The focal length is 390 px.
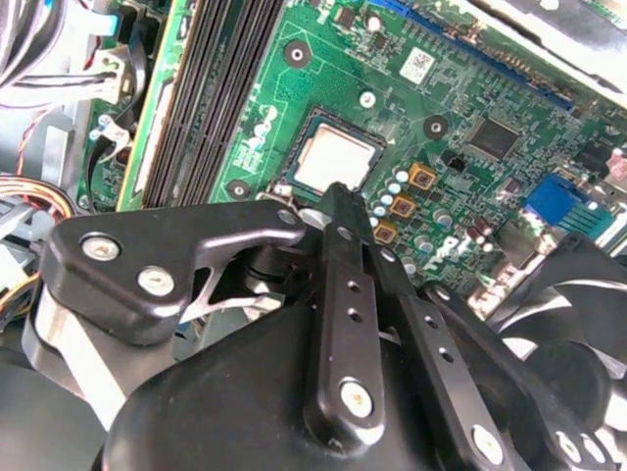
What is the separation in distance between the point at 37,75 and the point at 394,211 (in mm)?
166

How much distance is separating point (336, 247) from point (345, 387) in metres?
0.05

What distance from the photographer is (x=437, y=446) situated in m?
0.07

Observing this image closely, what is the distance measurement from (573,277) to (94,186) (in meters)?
0.24

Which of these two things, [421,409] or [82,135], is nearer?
[421,409]

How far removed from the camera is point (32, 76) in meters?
0.14

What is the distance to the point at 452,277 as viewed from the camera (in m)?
0.24

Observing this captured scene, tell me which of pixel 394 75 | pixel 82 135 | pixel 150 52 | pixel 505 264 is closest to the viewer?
pixel 150 52

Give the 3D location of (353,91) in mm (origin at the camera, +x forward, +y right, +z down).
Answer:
(185, 19, -68)

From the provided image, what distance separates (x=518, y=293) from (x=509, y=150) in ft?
0.24

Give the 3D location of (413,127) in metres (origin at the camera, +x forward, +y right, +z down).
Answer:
(0.193, 0.051, -0.053)

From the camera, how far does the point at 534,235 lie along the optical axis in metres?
0.22

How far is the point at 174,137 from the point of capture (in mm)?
191

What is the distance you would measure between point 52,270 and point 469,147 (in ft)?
0.62

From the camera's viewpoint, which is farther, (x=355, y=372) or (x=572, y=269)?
(x=572, y=269)

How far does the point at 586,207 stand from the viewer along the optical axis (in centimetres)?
18.4

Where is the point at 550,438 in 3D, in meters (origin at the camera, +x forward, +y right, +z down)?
(0.081, 0.050, 0.043)

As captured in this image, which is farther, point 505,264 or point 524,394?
point 505,264

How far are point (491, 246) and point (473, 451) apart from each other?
0.562ft

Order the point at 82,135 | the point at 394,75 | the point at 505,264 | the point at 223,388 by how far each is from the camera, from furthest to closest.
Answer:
the point at 505,264
the point at 82,135
the point at 394,75
the point at 223,388

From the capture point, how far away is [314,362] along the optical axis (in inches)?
2.74

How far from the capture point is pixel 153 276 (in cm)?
7.2

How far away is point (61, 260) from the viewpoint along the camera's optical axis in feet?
0.22
